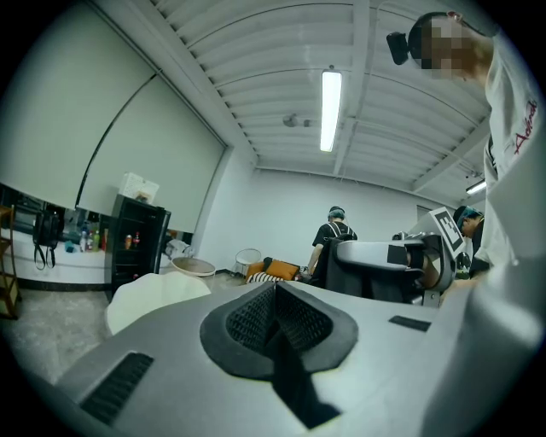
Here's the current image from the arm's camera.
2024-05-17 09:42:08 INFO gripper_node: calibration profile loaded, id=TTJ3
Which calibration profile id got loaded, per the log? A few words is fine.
Profile id TTJ3
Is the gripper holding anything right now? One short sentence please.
No, the gripper doesn't appear to be holding anything.
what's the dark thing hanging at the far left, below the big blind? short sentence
It looks like a black backpack or bag with straps hanging down.
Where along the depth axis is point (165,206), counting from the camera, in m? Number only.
1.47
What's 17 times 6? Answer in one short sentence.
17 times 6 is 102.
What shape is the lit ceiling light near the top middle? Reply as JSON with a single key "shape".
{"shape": "long thin rectangle"}
